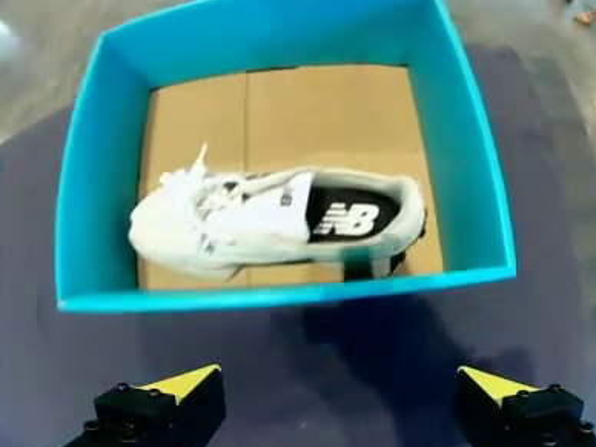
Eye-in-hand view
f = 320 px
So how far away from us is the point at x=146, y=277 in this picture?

roughly 35.3 cm

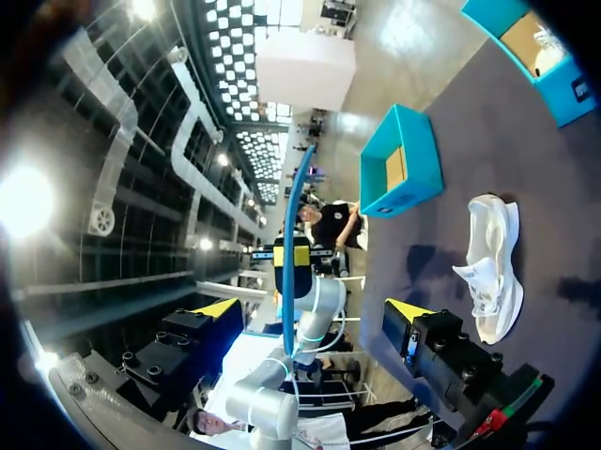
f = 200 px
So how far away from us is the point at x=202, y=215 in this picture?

roughly 633.1 cm

